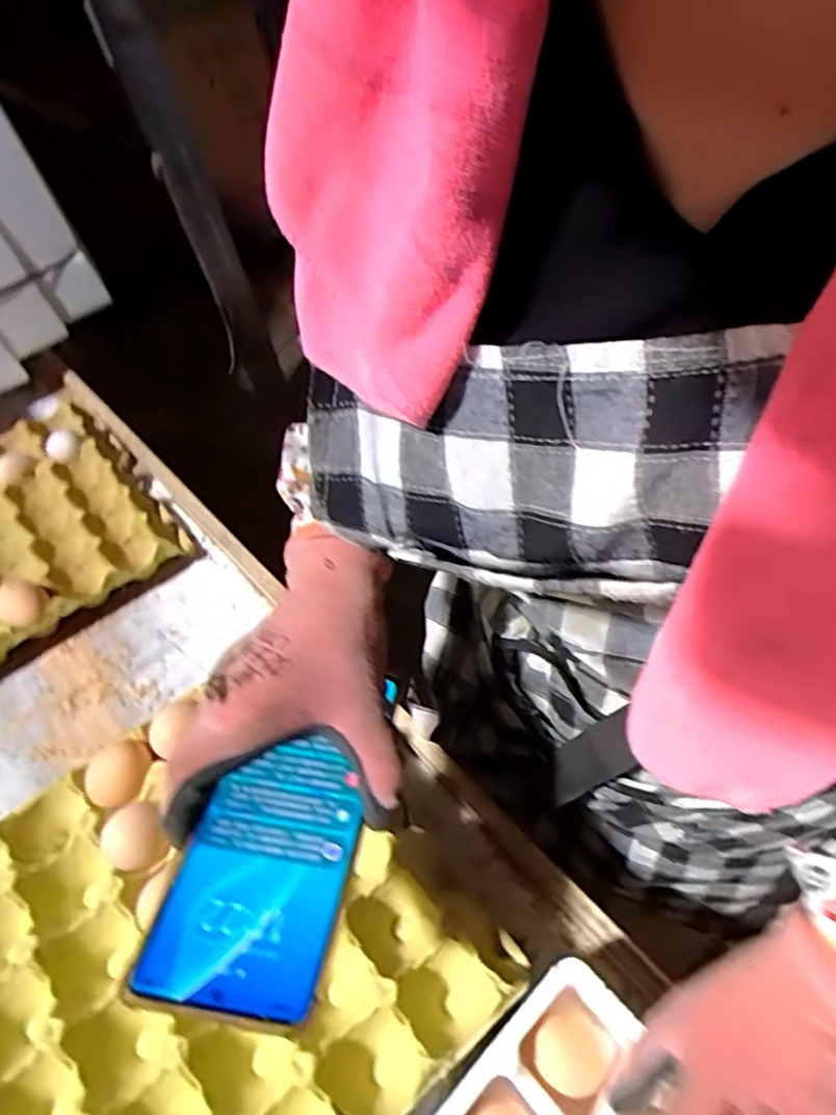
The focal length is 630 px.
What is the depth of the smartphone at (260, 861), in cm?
28.9
